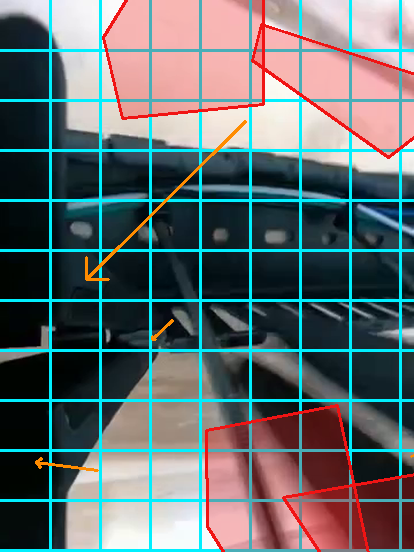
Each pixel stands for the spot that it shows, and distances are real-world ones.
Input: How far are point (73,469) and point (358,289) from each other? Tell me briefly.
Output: Looks like 132 mm.
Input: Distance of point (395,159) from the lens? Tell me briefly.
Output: 159 mm.
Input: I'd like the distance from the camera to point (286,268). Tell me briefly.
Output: Somewhere near 143 mm.
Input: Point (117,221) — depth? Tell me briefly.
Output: Point (117,221) sits about 120 mm away.
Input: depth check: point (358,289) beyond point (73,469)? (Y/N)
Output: Y.
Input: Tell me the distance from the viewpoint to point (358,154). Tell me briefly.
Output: 151 mm, roughly.
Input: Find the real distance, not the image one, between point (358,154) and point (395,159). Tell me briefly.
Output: Somewhere around 20 mm.
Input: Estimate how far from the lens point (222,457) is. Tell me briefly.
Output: 152 mm or so.
